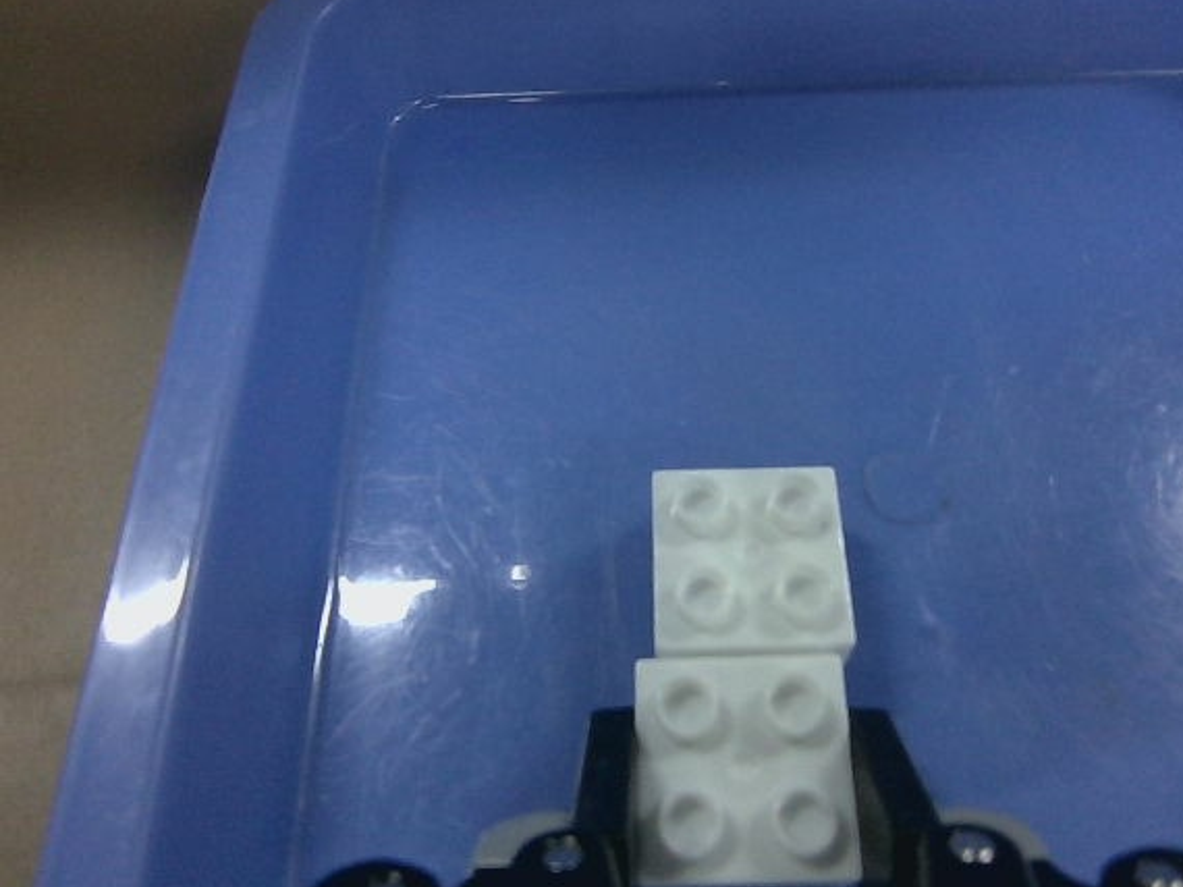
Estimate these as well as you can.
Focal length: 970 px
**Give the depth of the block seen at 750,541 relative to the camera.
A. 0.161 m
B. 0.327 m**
A.

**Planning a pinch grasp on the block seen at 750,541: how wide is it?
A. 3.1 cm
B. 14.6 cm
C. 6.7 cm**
A.

